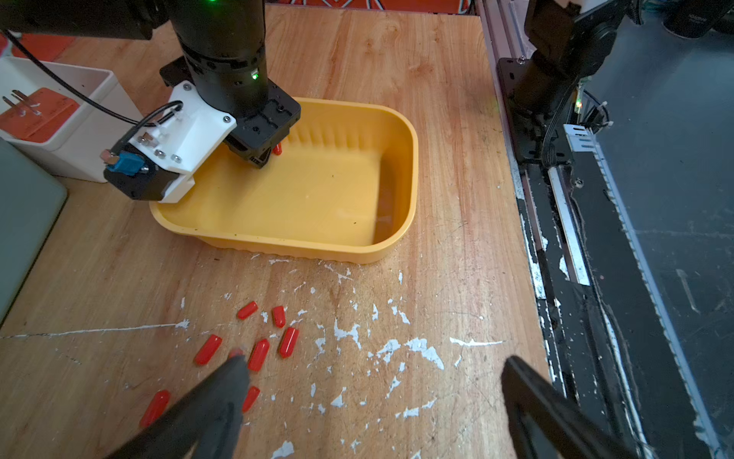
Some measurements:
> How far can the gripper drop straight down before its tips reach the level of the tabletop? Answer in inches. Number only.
6.1
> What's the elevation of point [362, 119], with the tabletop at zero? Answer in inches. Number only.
1.9
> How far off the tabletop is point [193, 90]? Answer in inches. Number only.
4.9
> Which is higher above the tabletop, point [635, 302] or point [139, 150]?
point [139, 150]
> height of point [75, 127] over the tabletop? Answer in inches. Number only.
2.6
